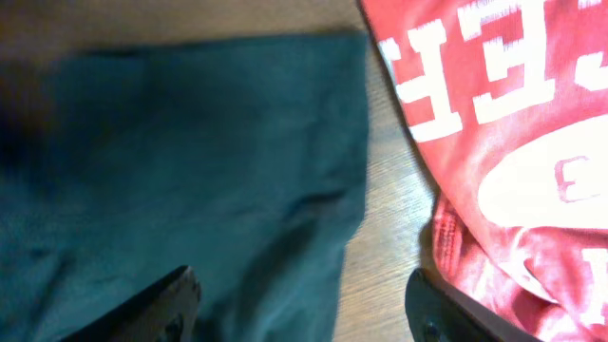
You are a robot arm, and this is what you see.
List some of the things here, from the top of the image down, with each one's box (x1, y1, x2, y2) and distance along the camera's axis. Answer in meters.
1. red and white towel: [363, 0, 608, 341], 0.142 m
2. dark green cloth: [0, 33, 368, 342], 0.174 m

